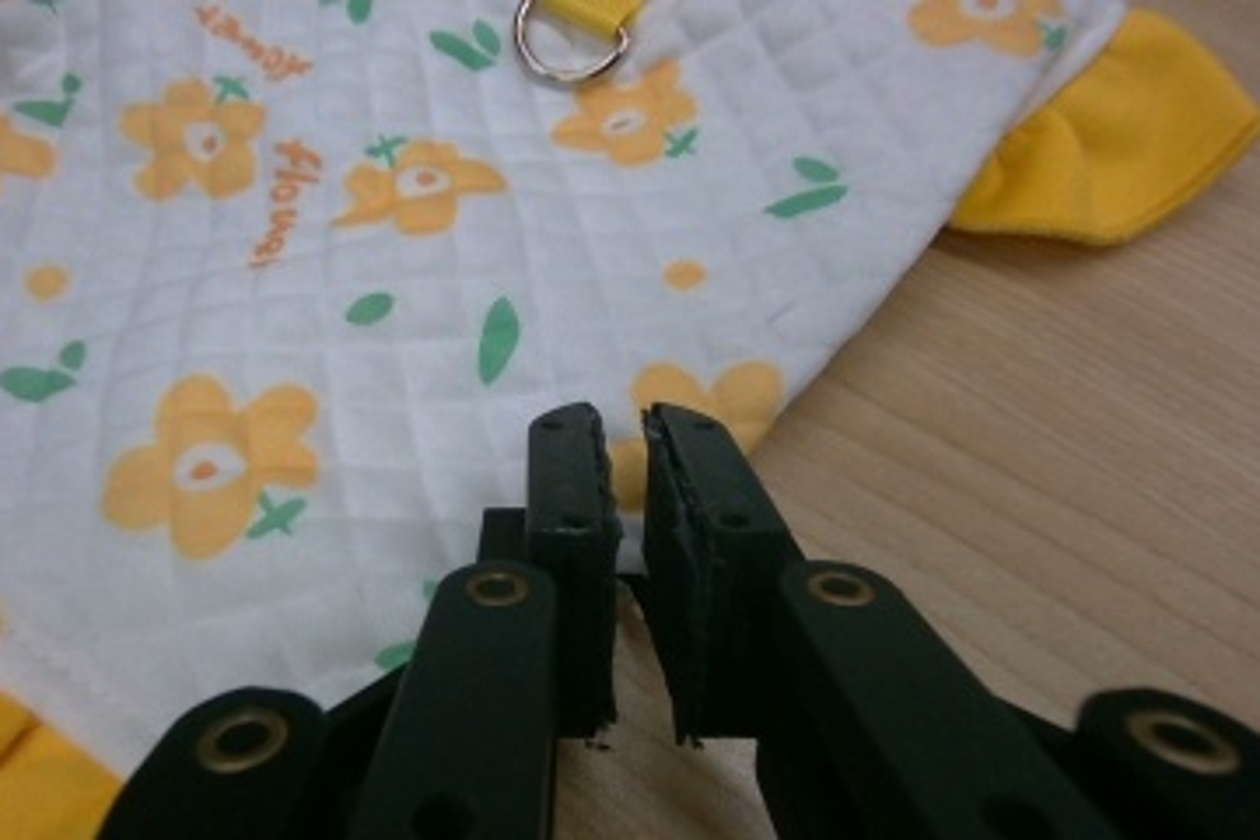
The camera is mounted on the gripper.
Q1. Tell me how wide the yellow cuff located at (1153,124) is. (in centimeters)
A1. 2.8 centimeters

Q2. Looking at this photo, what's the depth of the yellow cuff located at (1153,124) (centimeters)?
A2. 13.9 centimeters

